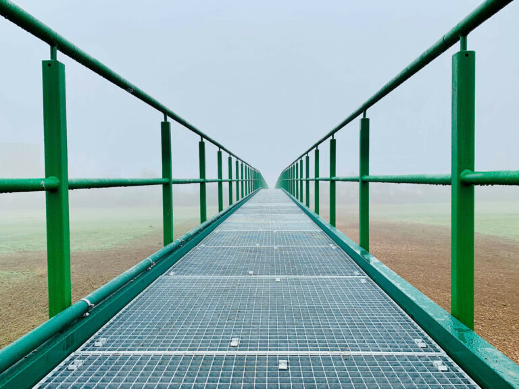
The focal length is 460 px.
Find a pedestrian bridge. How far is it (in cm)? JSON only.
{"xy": [259, 318], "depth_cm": 161.1}
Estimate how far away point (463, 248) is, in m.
1.42
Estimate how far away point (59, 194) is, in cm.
142.8
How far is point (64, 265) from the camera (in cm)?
145.1
